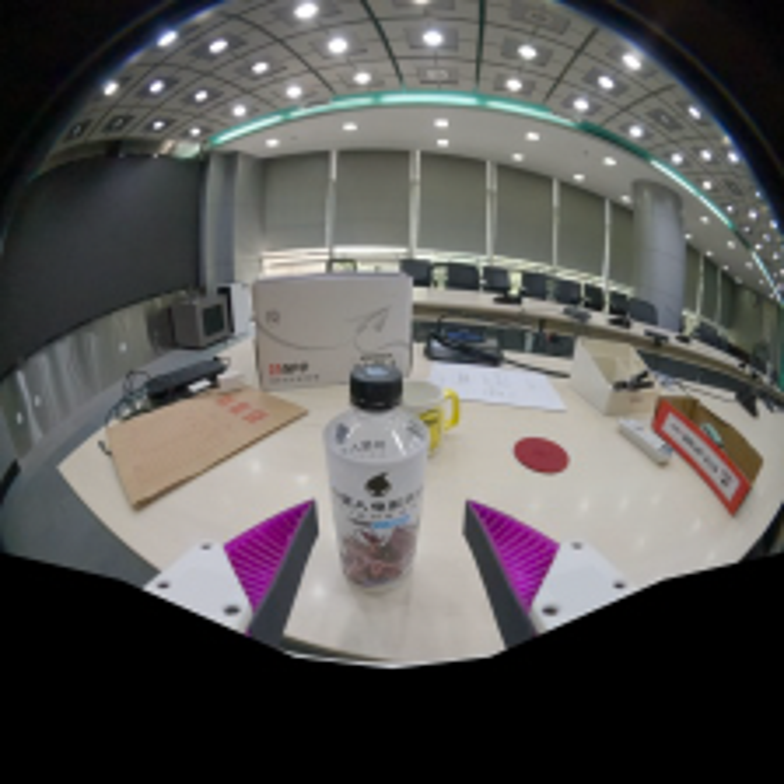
The cardboard box at pixel (313,330) is the target. Which way does the yellowish cup have to move in the image to reach it, right or left?
Options: left | right
left
Can you tell whether the yellowish cup is farther from the camera or closer to it than the small bottle?
Options: farther | closer
farther
The location of the yellowish cup at pixel (435,411): how do I move the small carton at pixel (596,365) there, using the camera's left/right, up/down and forward/back?
Options: left: 384 mm, then up: 80 mm, then back: 165 mm | left: 384 mm, then down: 80 mm, then back: 165 mm | right: 384 mm, then up: 80 mm, then back: 165 mm | right: 384 mm, then down: 80 mm, then back: 165 mm
left: 384 mm, then down: 80 mm, then back: 165 mm
The red round coaster at pixel (544,456) stays where it is. Does the cardboard box at pixel (313,330) need to be moved left or right to reach it?
Options: right | left
right
Hey, in this wrist-cam shot, is the small bottle down or up from the cardboard box at pixel (313,330)?
Options: down | up
down
Is the small bottle narrow enough for a parallel gripper with a 20 mm stroke?
Options: Yes | No
No
